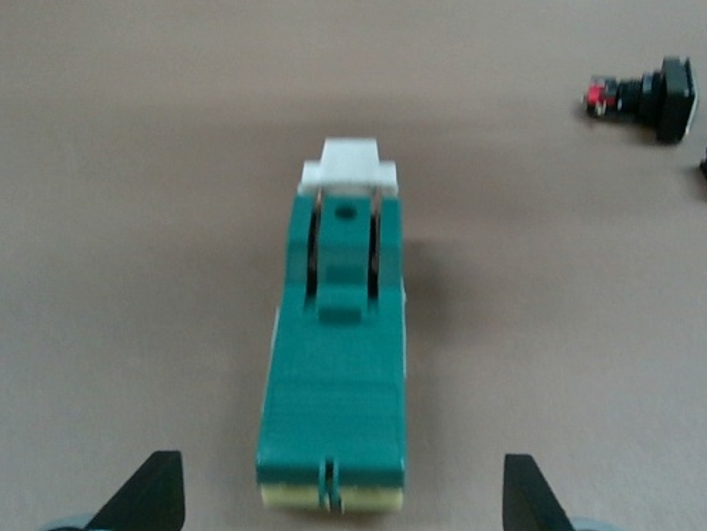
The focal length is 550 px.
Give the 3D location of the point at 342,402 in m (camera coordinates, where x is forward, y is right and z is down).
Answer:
(0.162, -0.003, 0.041)

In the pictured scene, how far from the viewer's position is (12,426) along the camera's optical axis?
0.191 metres

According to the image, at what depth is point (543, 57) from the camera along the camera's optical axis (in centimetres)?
40.9

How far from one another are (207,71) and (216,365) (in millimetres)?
245

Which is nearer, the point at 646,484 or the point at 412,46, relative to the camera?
the point at 646,484

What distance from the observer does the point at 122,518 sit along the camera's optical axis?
0.117 m

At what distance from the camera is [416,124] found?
337 mm

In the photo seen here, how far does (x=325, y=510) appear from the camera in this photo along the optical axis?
170 mm

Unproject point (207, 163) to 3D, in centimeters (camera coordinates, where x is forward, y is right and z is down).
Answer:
(30.3, -7.9, -5.5)

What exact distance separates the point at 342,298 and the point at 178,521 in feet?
0.268

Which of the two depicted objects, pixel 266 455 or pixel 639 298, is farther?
pixel 639 298

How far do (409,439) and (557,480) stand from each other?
0.050 m

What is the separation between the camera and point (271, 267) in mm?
247

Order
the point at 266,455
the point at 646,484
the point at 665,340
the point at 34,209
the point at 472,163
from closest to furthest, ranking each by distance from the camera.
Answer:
the point at 266,455 < the point at 646,484 < the point at 665,340 < the point at 34,209 < the point at 472,163

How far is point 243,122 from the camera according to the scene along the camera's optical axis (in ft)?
1.095

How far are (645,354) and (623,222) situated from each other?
0.085 meters

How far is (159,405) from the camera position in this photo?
0.648 ft

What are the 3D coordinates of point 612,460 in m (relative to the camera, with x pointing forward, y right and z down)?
(0.182, 0.089, 0.067)

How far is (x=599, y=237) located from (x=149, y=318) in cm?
21.0

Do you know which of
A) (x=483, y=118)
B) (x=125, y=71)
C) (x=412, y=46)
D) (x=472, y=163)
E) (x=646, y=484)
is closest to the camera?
(x=646, y=484)

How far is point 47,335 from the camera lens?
21.9 centimetres

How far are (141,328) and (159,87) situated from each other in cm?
20.3

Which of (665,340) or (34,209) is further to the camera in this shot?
(34,209)
